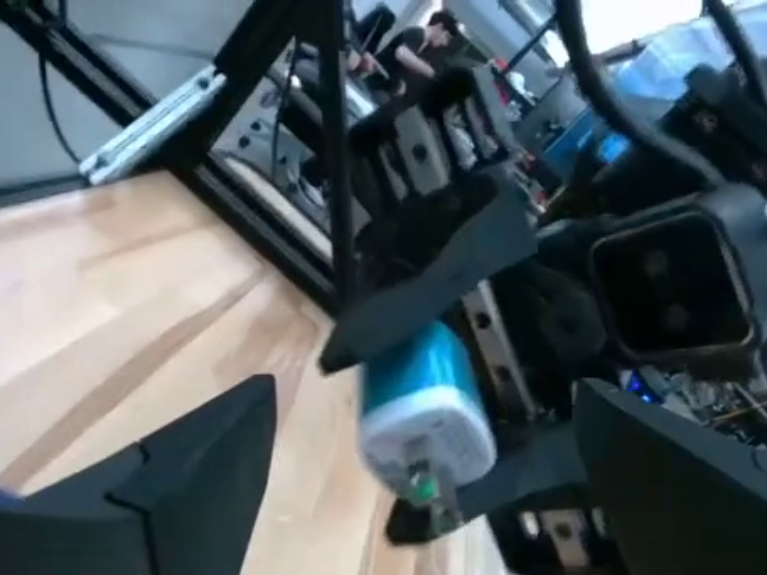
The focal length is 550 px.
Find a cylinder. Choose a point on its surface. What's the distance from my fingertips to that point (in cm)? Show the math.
Where the fingertips would meet: at (430, 401), depth ≈ 10.9 cm
Cylinder: at (417, 413), depth ≈ 12.6 cm
Ahead = object depth - fingertip depth = 12.6 - 10.9 = 1.7 cm
Right of the fingertips ≈ -0.1 cm
Down from the fingertips ≈ 0.6 cm
Distance = √(ahead² + right² + down²) = √(1.7² + (-0.1)² + 0.6²) = 1.8 cm
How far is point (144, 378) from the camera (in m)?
0.334
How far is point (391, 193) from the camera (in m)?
0.203
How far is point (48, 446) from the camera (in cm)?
26.2
